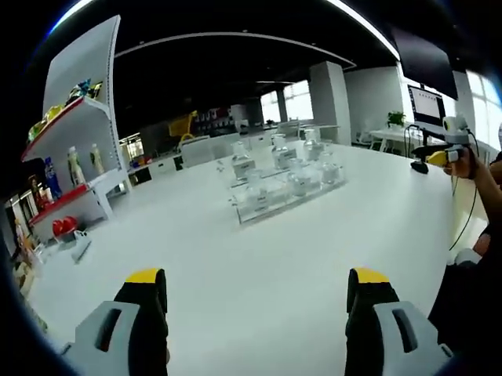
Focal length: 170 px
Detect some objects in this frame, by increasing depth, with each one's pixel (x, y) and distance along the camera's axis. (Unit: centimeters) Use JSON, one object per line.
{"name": "clear glass bottle", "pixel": [256, 193], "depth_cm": 35.0}
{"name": "clear glass bottle", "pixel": [241, 163], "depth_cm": 36.3}
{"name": "clear glass bottle", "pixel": [299, 180], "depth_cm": 38.4}
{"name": "clear glass bottle", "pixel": [281, 154], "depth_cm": 40.0}
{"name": "clear glass bottle", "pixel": [329, 172], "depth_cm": 41.8}
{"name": "clear glass bottle", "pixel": [313, 148], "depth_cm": 43.6}

